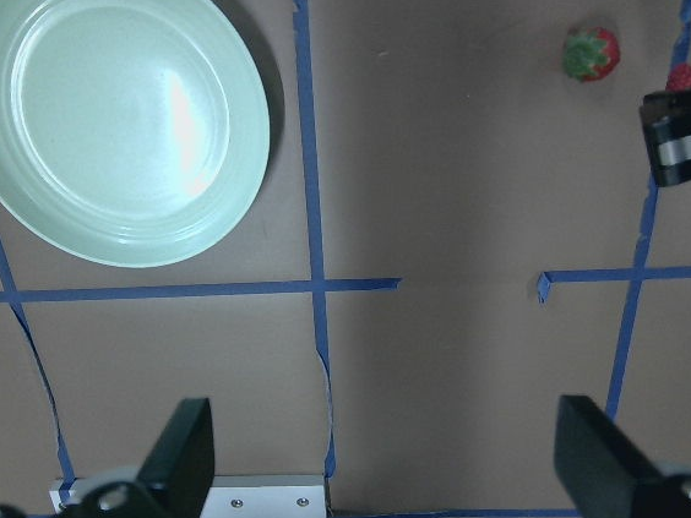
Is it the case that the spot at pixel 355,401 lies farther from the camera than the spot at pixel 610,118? Yes
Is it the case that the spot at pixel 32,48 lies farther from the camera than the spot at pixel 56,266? No
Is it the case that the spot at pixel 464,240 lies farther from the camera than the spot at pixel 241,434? No
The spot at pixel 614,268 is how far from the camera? 16.8 inches
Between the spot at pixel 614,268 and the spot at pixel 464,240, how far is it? 4.5 inches
